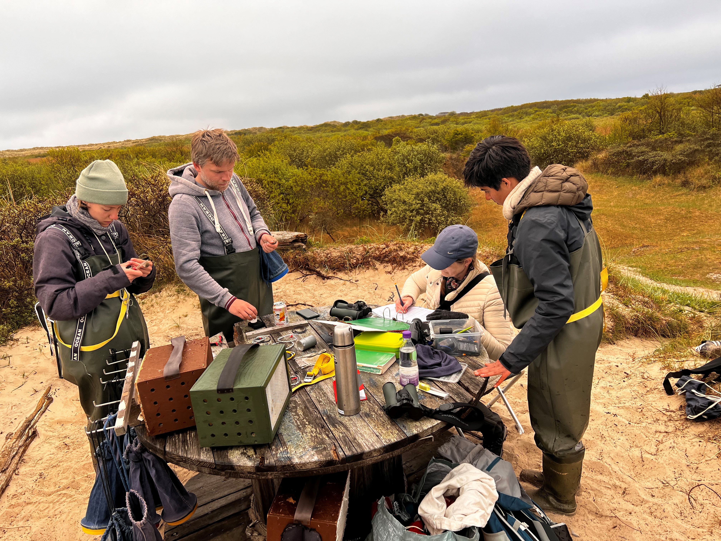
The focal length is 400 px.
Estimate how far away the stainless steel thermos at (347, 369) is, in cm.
173.9
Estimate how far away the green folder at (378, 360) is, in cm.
223.8
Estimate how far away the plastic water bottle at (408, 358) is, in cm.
196.6
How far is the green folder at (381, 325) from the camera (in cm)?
251.0
